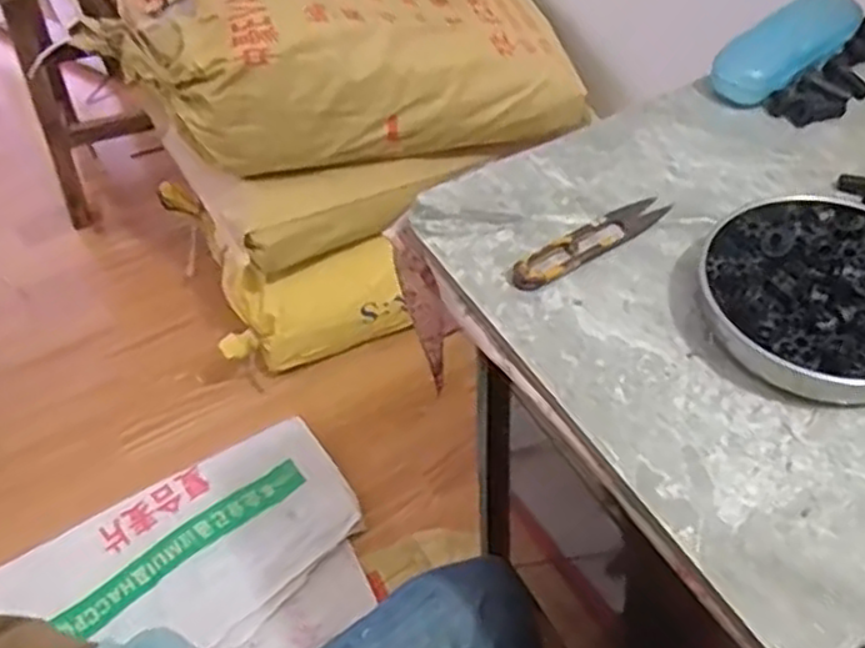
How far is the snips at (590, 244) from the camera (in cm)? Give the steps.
Endpoints: (515, 287), (668, 204)
Actual span ≈ 10.7 cm
Span in pixels = sqrt((668 - 515)^2 + (287 - 204)^2) = 174 px
Focal length ≈ 820 px
Depth = focal length * actual span / span in pixels = 820 * 10.7 / 174 = 50.4 cm
